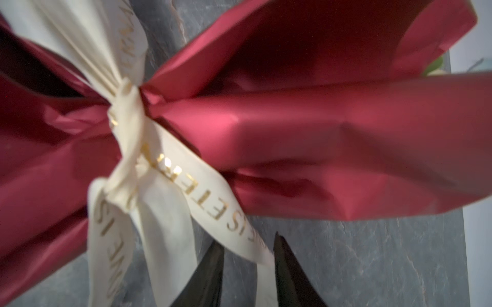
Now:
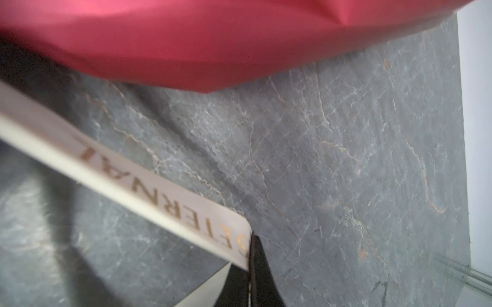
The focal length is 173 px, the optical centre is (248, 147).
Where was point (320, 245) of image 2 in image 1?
out of view
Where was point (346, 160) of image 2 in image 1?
[352, 259]
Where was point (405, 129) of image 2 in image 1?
[406, 244]
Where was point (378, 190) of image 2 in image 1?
[377, 293]
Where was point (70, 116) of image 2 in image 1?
hidden
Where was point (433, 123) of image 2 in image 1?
[434, 243]
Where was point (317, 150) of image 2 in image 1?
[331, 246]
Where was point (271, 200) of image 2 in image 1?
hidden
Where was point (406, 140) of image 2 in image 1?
[406, 254]
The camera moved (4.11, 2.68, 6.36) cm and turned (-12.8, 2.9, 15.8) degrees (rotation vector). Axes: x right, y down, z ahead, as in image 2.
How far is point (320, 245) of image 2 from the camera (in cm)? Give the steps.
Same point in image 1: out of view, so can't triangulate
Depth by eye ~ 14.7 cm
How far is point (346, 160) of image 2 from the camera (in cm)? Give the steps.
Same point in image 1: (352, 259)
Lens distortion: small, but non-square pixels can throw off triangulation
Depth by eye ~ 15.5 cm
